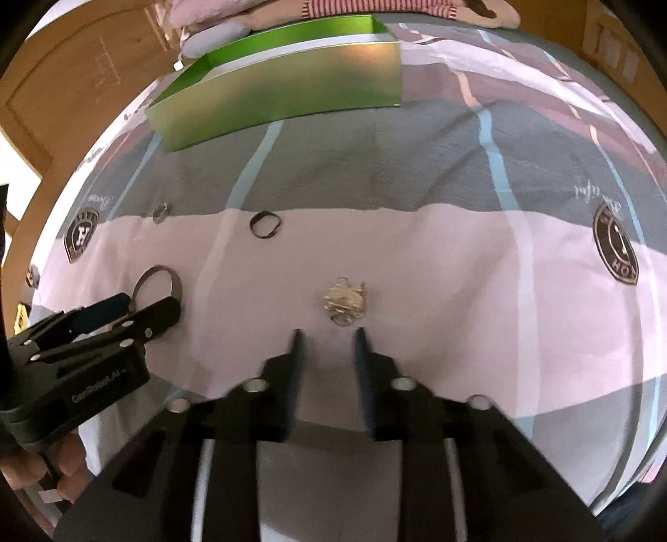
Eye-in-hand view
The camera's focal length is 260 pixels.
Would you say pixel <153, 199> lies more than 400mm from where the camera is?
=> No.
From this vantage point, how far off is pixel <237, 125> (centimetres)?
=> 22.8cm.
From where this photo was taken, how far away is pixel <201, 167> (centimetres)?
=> 21.8cm.
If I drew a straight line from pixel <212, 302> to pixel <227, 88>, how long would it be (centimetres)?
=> 19.7cm.
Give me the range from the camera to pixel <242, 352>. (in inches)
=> 5.3in.
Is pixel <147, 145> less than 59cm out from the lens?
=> Yes.
